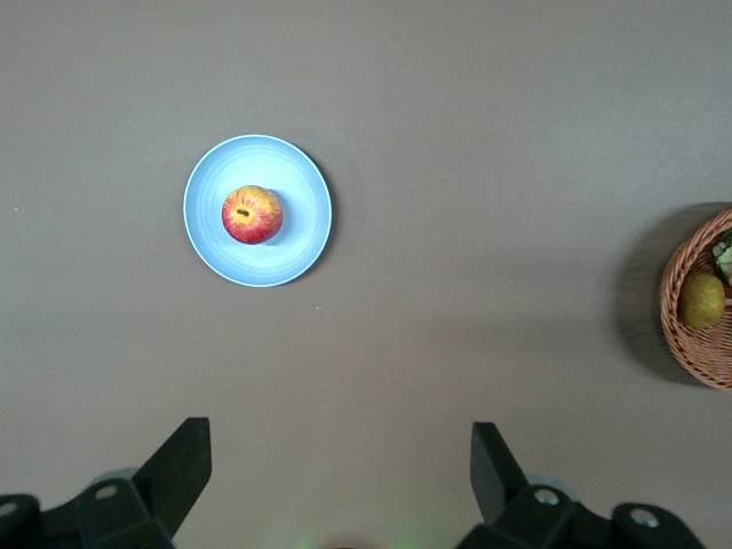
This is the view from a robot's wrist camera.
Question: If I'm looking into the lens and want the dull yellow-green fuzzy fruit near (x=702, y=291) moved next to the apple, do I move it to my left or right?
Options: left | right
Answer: right

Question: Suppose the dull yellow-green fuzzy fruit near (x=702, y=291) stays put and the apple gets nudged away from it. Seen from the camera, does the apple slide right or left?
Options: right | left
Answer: left

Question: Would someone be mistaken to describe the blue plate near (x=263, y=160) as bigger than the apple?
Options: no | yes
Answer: no

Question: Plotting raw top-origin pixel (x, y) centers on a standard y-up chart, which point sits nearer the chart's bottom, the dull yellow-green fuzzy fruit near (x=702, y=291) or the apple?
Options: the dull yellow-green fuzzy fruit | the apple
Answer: the apple

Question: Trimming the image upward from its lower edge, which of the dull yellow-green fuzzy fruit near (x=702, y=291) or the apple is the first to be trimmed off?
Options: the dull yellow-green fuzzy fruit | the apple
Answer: the dull yellow-green fuzzy fruit

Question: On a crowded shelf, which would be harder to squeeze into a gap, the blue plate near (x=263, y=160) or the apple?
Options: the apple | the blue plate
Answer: the blue plate

